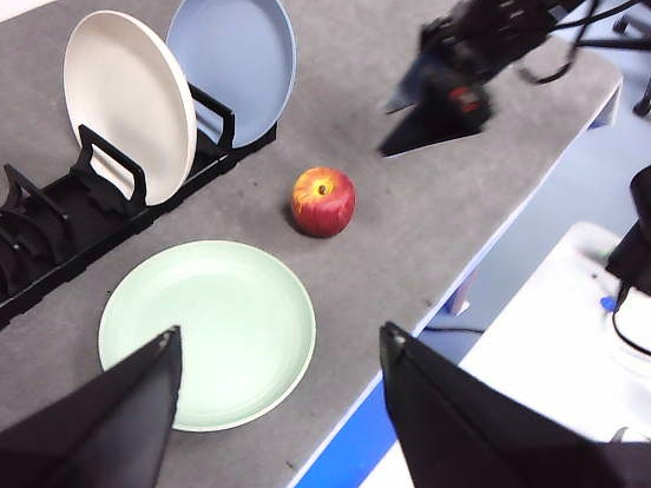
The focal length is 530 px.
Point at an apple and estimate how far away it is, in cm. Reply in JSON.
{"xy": [324, 191], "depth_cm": 57.1}
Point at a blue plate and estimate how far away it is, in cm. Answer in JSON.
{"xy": [230, 39], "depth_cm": 65.6}
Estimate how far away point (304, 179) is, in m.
0.580
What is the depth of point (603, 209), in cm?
181.0
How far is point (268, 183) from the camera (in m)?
0.660
